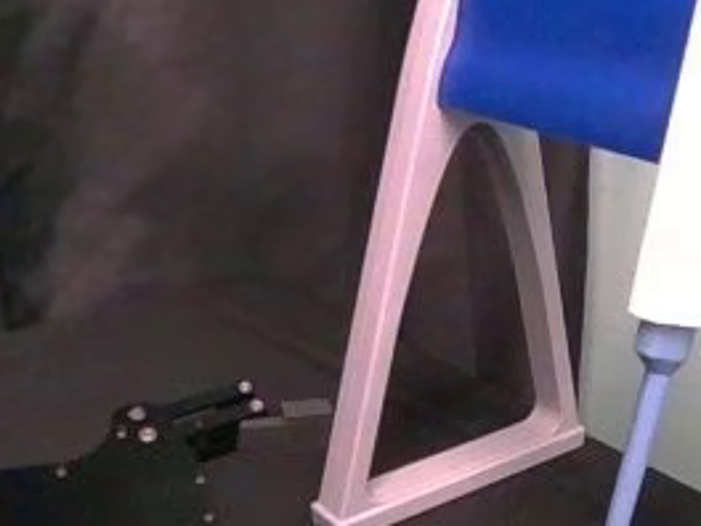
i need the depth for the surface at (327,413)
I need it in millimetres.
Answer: 380
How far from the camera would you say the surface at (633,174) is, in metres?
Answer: 0.881
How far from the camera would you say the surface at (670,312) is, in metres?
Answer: 0.319
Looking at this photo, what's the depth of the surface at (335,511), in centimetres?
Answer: 49.7
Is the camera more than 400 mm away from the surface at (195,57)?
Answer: yes
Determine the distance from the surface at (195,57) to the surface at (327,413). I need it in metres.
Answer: 0.436
